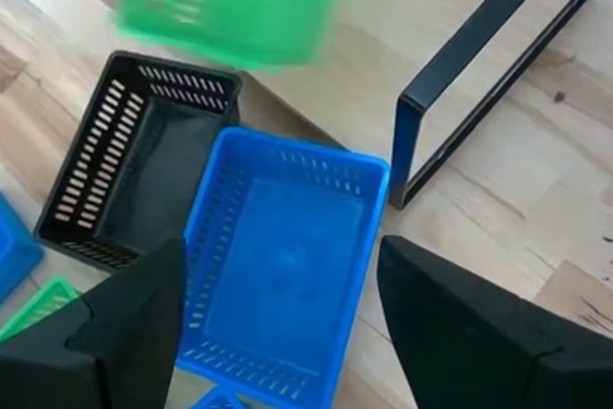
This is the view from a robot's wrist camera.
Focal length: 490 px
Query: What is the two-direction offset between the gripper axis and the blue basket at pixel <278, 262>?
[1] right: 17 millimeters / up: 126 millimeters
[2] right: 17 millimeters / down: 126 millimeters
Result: 2
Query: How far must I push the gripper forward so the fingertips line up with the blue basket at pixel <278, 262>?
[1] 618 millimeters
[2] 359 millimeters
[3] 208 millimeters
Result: 3
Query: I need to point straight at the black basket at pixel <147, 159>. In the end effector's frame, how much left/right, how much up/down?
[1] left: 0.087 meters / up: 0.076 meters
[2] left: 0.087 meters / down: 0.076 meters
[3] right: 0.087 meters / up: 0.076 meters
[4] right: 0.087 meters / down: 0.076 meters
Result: 2
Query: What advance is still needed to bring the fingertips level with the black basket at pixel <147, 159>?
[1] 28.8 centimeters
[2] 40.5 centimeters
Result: 1
